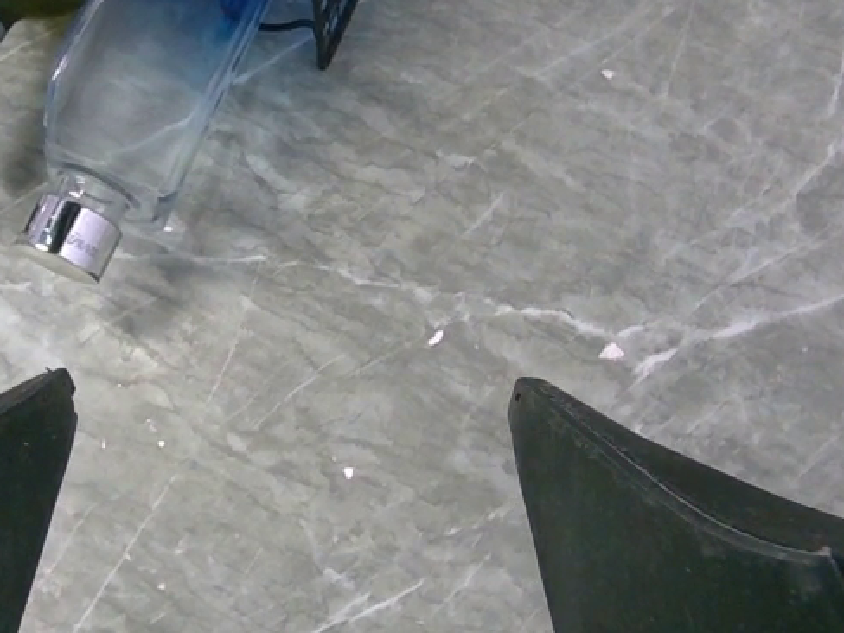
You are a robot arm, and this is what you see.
Would pushing the bottle at (163, 31) toward the gripper mean moving it rightward in the camera's view? yes
Is the bottle at (163, 31) lost if only the left half of the frame is kept? no
